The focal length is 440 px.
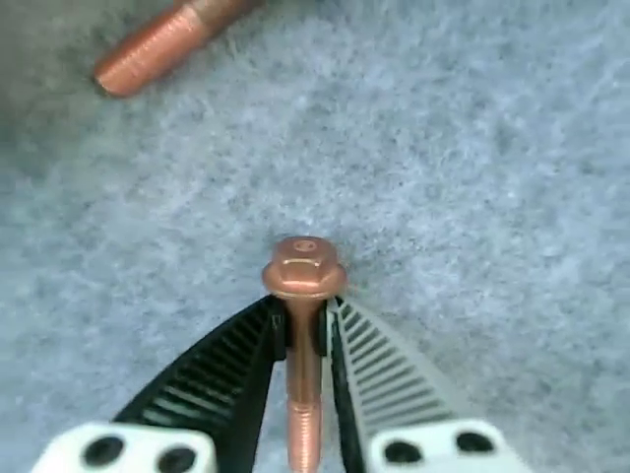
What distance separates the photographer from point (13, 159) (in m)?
0.11

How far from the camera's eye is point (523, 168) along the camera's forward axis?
106mm

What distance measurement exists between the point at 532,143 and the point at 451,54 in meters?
0.03

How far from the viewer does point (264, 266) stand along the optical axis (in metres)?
0.12

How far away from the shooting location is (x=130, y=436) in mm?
74

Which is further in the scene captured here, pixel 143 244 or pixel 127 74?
pixel 143 244

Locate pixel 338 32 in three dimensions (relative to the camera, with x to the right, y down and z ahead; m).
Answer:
(0.005, -0.045, 0.098)

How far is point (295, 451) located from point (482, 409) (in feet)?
0.19

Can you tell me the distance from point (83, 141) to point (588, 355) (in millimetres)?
145

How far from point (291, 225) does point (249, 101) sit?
0.03 metres

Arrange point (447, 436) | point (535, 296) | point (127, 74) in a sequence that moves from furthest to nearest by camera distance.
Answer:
1. point (535, 296)
2. point (127, 74)
3. point (447, 436)

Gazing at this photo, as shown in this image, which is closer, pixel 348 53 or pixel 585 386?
pixel 348 53

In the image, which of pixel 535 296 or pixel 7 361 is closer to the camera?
pixel 535 296

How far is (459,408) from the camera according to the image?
0.08 metres

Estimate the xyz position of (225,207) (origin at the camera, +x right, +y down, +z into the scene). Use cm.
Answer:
(-2.3, -0.7, 11.5)

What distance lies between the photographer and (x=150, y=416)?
81 mm

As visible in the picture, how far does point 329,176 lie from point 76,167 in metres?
0.07

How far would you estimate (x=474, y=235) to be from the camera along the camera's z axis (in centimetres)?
11.2

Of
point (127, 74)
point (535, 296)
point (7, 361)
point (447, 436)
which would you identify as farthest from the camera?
point (7, 361)

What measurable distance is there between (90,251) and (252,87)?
6.4 cm

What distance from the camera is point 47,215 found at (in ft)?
0.39

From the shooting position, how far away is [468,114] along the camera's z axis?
102 millimetres

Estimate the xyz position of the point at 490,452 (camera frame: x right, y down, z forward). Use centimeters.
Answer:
(2.8, 3.5, 7.1)
